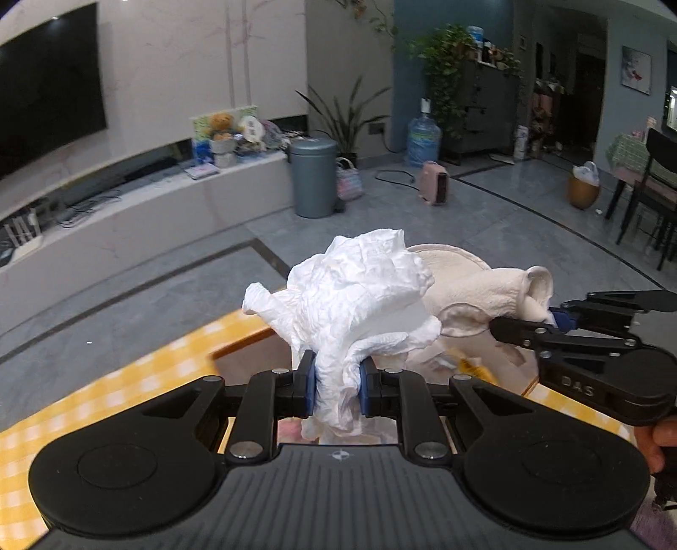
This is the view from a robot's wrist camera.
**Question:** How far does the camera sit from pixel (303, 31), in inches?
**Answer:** 56.0 in

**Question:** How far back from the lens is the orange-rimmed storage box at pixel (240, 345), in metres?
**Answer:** 0.282 m

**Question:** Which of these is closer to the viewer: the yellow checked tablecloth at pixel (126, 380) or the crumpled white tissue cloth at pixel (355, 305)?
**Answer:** the crumpled white tissue cloth

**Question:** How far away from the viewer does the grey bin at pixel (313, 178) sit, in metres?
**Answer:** 1.512 m

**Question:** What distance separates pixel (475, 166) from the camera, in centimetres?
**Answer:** 247.5 cm

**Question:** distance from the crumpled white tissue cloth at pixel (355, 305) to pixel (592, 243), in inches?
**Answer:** 82.0 in

